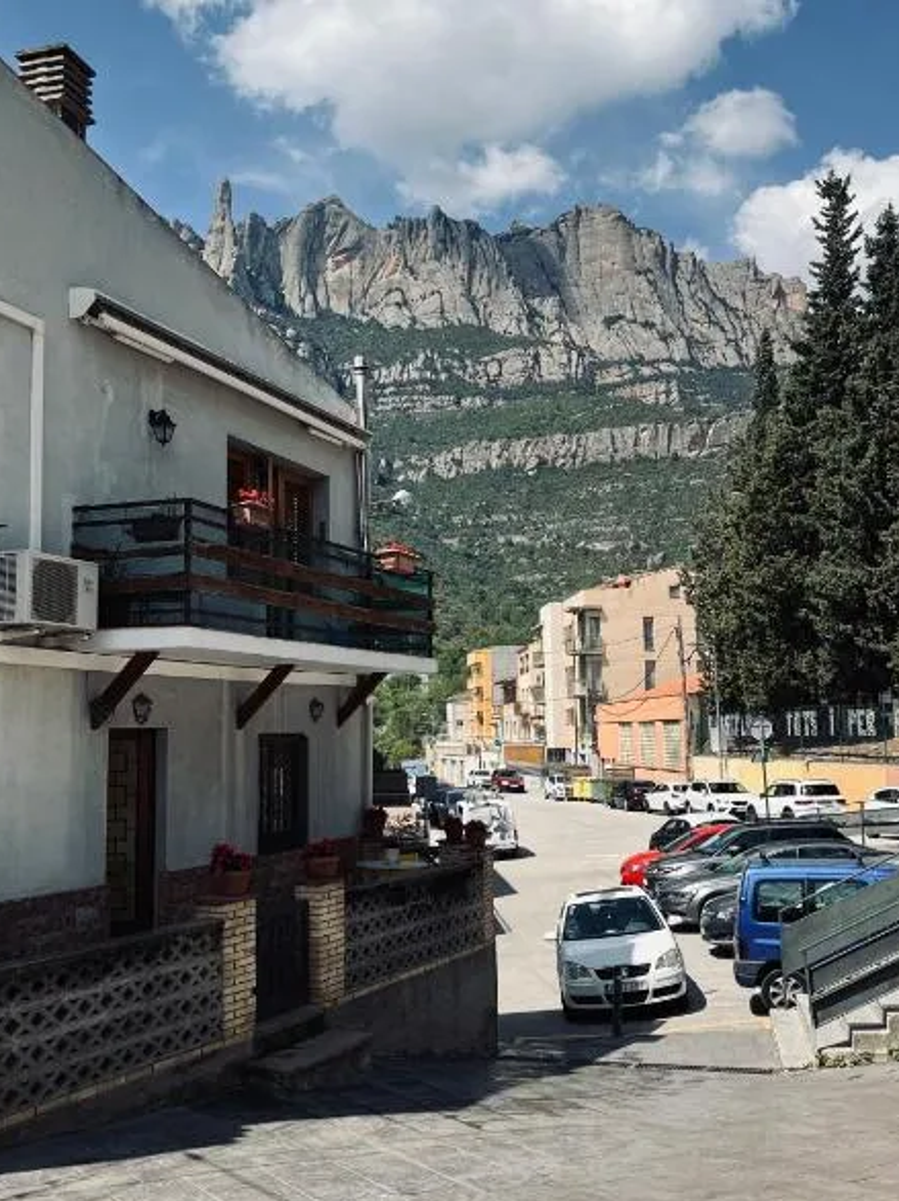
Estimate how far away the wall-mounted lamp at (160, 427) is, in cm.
1236.7
